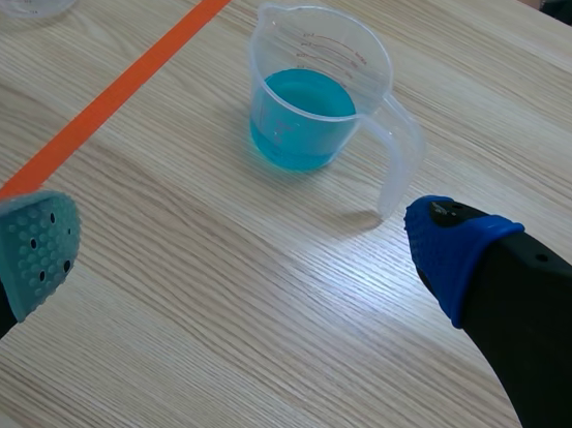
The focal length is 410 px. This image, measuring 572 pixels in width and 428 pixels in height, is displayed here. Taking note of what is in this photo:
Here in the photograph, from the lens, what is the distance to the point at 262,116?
27.0cm

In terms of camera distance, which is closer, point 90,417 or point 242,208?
point 90,417

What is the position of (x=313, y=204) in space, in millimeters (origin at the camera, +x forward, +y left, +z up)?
(307, -21, 8)

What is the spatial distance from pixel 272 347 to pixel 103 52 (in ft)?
0.896

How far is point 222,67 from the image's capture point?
0.344 metres

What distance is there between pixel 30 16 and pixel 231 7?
0.169 m

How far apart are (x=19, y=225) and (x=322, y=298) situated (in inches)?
8.59

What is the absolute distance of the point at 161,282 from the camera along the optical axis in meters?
0.268

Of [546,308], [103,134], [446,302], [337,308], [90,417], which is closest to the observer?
[546,308]

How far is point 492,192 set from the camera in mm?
337

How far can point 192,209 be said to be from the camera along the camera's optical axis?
29.0 cm

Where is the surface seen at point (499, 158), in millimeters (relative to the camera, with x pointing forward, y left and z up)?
(352, -186, 48)

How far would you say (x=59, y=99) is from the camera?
1.007ft

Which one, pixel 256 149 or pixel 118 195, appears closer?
pixel 118 195

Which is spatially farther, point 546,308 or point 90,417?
point 90,417

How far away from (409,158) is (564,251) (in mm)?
174

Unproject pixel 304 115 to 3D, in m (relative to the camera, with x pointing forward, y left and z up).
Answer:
(0.236, -0.011, 0.058)

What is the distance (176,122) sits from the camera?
0.316 metres

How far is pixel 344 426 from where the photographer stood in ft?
0.828

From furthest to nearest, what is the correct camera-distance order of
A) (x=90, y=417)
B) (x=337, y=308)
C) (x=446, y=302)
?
(x=337, y=308)
(x=90, y=417)
(x=446, y=302)

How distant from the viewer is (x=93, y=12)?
0.346 metres

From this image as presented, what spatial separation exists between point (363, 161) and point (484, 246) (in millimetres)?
249

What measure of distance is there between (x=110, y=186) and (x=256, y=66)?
0.442 feet
